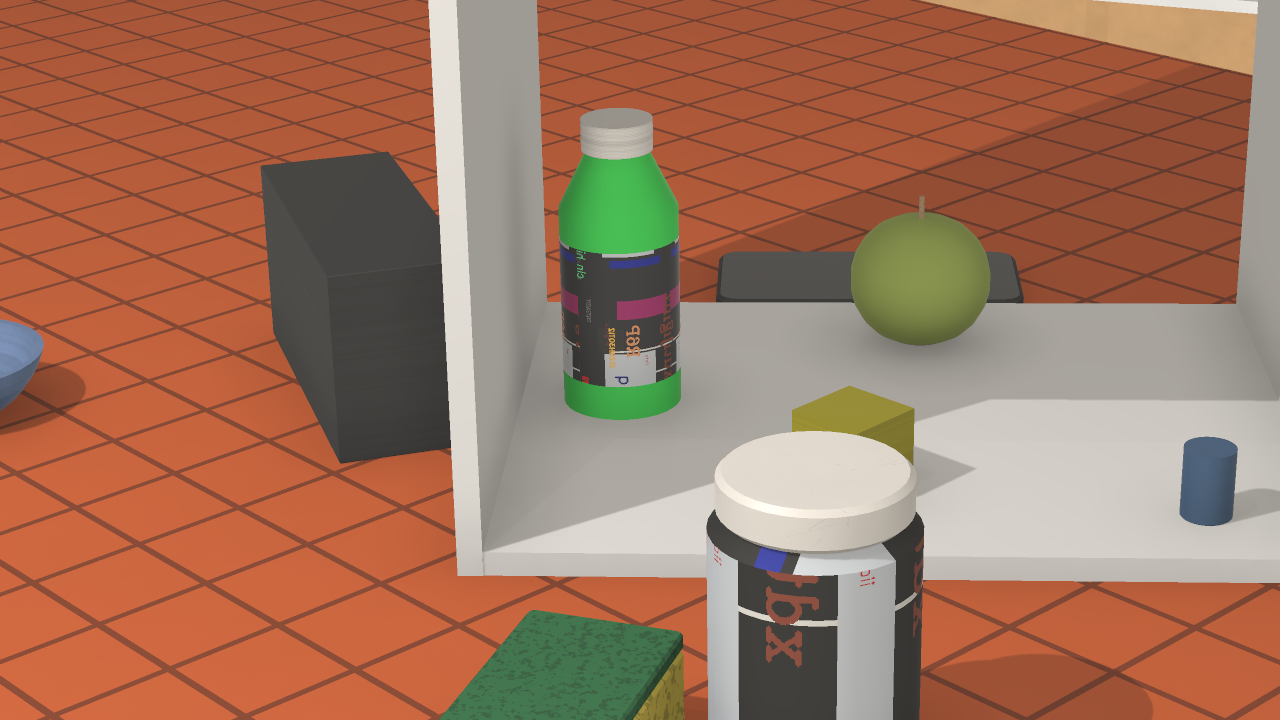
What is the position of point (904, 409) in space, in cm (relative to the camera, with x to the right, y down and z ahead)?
(10.3, 1.9, 100.4)

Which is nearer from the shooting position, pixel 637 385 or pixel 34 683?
pixel 34 683

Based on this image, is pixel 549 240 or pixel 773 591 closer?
pixel 773 591

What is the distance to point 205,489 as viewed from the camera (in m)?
1.051

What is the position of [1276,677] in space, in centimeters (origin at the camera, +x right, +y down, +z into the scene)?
(22.0, 11.0, 89.1)

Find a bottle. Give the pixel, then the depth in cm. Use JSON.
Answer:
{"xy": [619, 273], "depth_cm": 106.0}

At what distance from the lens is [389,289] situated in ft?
3.448

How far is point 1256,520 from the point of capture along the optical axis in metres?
0.984

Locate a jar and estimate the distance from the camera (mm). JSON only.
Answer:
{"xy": [814, 581], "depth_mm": 785}

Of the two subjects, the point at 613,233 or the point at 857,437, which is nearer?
the point at 857,437

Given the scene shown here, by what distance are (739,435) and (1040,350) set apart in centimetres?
16.3

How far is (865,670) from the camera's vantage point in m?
0.800

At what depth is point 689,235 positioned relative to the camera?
133.0cm

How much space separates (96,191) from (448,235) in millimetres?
546

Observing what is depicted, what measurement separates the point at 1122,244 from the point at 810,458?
53.1 cm

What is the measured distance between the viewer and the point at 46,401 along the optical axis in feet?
3.742

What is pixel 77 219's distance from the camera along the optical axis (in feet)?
4.502

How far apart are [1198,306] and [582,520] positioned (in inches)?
14.01

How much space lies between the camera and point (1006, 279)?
123.7 centimetres
